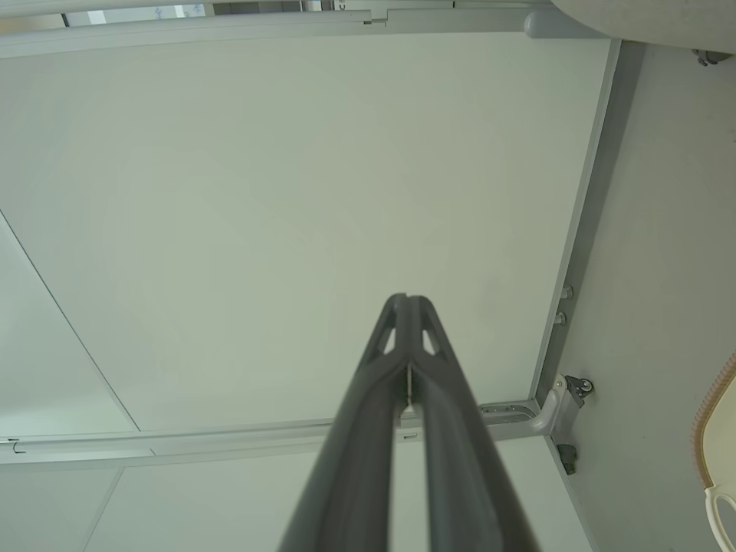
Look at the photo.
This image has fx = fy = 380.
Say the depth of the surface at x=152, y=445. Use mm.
1086

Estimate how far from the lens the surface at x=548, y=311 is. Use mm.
915

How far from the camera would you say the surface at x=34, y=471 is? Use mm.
1051

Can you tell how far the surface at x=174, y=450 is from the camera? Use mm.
1071

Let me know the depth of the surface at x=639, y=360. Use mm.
696

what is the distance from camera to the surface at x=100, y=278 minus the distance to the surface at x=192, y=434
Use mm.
-272

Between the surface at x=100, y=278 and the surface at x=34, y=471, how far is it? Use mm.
650

